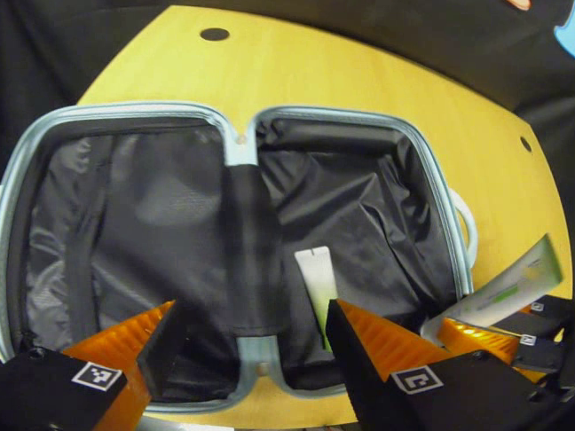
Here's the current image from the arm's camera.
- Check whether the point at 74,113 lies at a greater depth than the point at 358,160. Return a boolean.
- false
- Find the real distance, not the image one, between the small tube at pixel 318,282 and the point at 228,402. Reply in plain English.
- Somewhere around 0.15m.
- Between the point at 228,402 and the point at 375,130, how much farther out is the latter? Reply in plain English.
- Depth difference is 0.13m.
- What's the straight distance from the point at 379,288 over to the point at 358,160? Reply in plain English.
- About 0.18m, straight-line.
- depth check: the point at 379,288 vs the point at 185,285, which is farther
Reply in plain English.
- The point at 379,288 is the farther one.
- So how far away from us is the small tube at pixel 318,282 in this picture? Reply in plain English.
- Roughly 0.27m.
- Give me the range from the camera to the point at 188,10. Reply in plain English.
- Looks like 0.43m.
